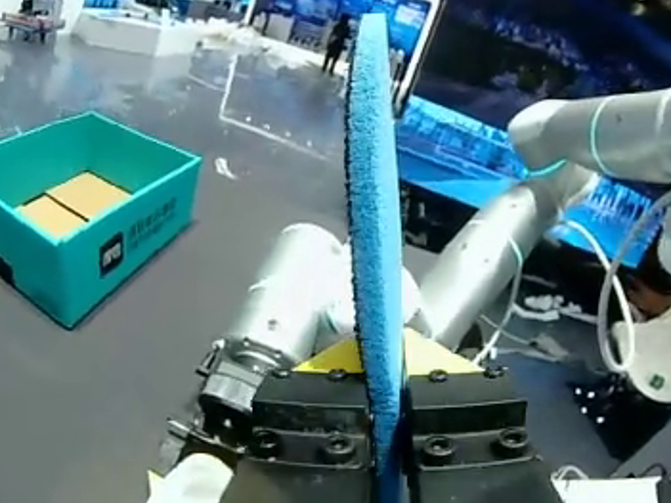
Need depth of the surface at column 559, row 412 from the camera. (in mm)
1579
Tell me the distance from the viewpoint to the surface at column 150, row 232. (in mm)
617
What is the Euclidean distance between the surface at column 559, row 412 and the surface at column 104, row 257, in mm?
1867
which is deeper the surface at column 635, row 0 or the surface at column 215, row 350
surface at column 635, row 0
